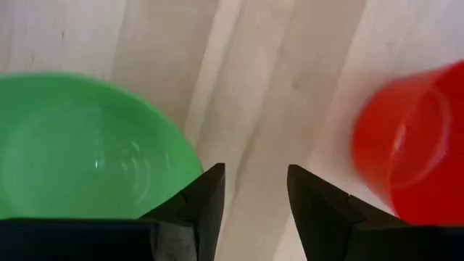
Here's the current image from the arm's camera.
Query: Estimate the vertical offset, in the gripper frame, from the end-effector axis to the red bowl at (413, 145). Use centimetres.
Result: Down: 2.3 cm
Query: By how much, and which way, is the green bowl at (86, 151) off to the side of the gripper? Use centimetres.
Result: Left: 10.5 cm
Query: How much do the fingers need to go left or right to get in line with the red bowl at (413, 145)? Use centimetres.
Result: Right: 14.4 cm
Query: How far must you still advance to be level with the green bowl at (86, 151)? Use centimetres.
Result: About 4.0 cm
